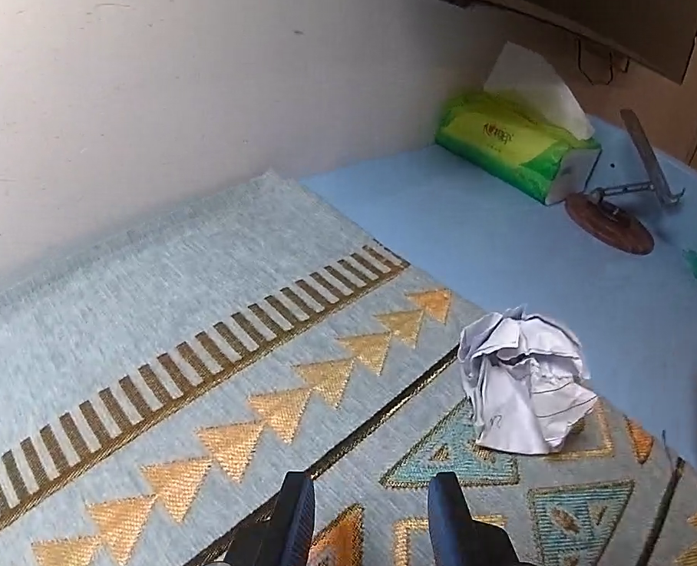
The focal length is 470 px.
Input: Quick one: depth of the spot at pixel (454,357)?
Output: 22.2 centimeters
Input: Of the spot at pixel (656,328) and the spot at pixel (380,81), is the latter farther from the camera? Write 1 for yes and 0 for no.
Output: 1
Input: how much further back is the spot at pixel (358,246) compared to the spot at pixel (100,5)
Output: 9.3 centimeters
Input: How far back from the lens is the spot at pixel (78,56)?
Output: 19.7 centimeters
